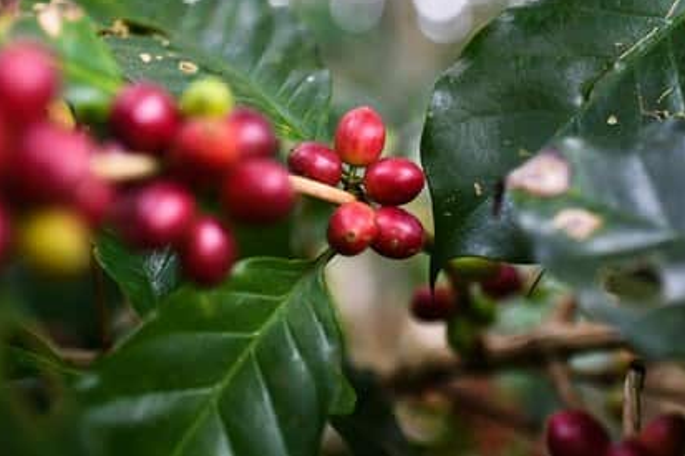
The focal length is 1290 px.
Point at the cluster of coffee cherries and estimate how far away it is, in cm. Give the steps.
Pixel: (365, 188)
Endpoints: (335, 128), (402, 259)
Span in the image = sqrt((402 - 335)^2 + (259 - 128)^2) = 147 px
True span ≈ 3.5 cm
Distance = focal length * true span / span in the image = 1290 * 3.5 / 147 = 30.7 cm
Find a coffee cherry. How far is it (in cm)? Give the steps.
Pixel: (20, 82)
Endpoints: (0, 113), (42, 48)
Span in the image = sqrt((42 - 0)^2 + (113 - 48)^2) = 77 px
True span ≈ 1.3 cm
Distance = focal length * true span / span in the image = 1290 * 1.3 / 77 = 21.8 cm
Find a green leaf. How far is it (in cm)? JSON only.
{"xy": [597, 68], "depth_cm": 31.9}
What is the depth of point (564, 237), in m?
0.259
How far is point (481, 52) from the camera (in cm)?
32.2
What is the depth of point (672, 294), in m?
0.252
